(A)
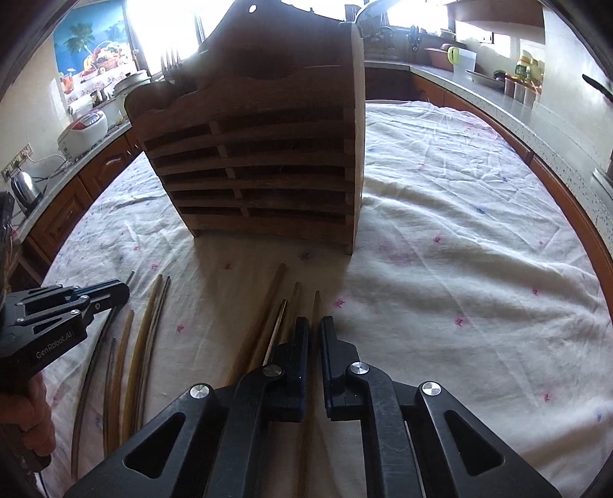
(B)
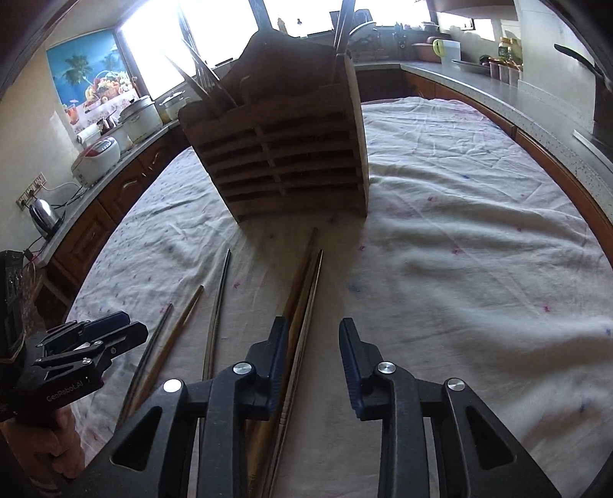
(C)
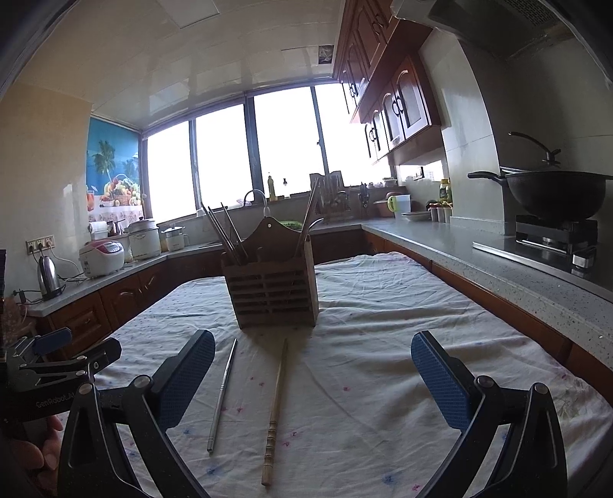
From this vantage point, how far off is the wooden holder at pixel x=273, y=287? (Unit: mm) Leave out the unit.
375
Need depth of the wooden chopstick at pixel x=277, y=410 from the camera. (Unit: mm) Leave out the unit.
200
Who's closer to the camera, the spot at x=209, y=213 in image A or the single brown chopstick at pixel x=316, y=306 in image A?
single brown chopstick at pixel x=316, y=306 in image A
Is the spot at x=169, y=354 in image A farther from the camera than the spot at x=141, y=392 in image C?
Yes
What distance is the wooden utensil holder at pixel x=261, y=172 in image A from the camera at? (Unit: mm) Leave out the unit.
124
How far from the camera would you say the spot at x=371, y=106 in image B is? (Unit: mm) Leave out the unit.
409
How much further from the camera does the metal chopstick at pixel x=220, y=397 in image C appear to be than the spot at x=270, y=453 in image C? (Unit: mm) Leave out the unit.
76
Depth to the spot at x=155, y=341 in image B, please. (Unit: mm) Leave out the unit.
168
